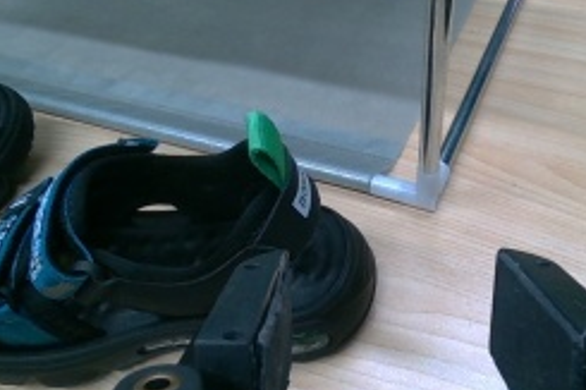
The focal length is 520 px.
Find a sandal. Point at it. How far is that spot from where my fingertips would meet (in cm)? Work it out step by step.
Where the fingertips would meet: pixel (391, 283), depth ≈ 11.2 cm
Sandal: pixel (77, 295), depth ≈ 17.6 cm
Ahead = object depth − fingertip depth = 17.6 − 11.2 = 6.4 cm
Right of the fingertips ≈ -10.1 cm
Down from the fingertips ≈ 0.8 cm
Total distance = √(ahead² + right² + down²) = √(6.4² + (-10.1)² + 0.8²) = 12.0 cm
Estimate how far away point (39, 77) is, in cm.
36.8
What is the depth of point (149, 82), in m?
0.35
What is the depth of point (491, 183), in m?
0.28
